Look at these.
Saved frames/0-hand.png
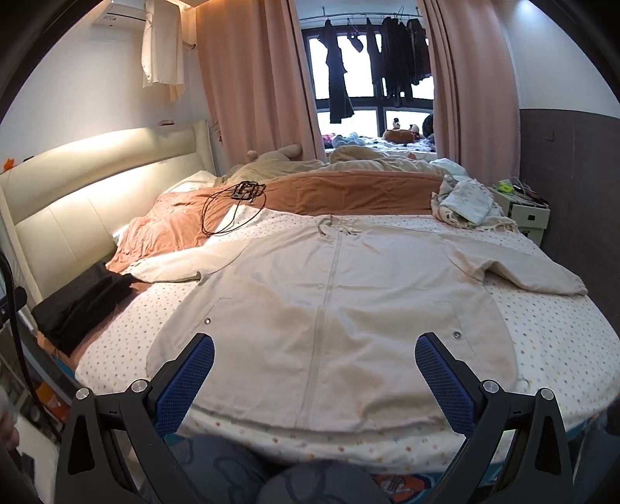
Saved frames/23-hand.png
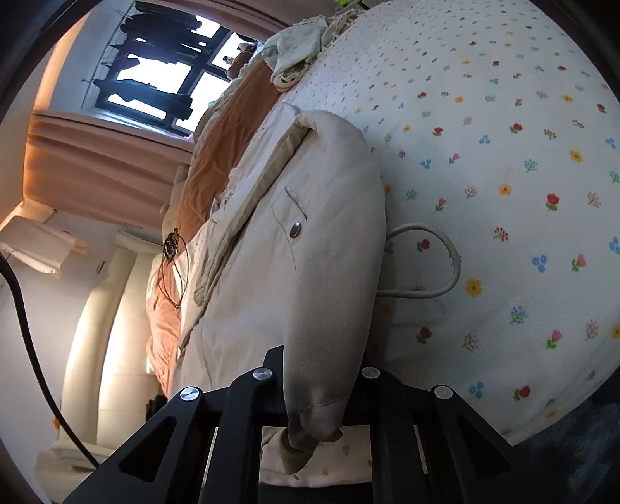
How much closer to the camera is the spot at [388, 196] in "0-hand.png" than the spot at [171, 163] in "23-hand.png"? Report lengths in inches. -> 16.9in
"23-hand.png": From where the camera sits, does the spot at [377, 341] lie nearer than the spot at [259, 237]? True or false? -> true
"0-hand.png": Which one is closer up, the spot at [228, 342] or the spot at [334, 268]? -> the spot at [228, 342]
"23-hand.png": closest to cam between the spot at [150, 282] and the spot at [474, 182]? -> the spot at [474, 182]
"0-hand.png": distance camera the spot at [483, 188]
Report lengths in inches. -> 35.0in
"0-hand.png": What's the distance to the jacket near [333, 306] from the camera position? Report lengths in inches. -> 16.7in
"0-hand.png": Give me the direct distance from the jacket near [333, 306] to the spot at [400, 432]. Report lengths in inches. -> 9.7in
